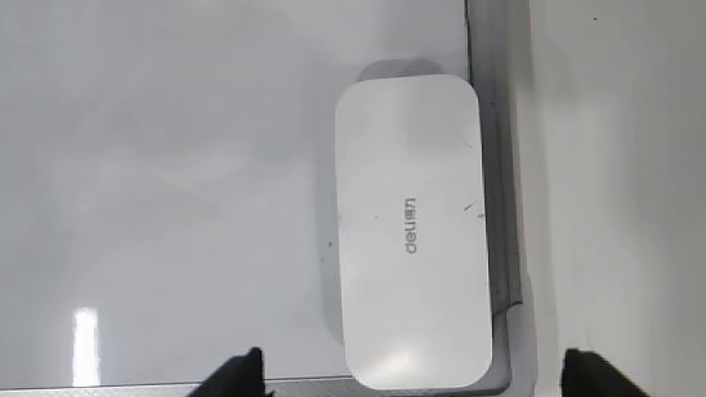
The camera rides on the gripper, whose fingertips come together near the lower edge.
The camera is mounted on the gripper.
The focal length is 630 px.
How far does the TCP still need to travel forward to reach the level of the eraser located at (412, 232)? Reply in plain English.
14.7 centimetres or so.

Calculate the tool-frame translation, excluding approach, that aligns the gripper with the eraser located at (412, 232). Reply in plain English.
Shift 0.4 centimetres right and 2.5 centimetres down.

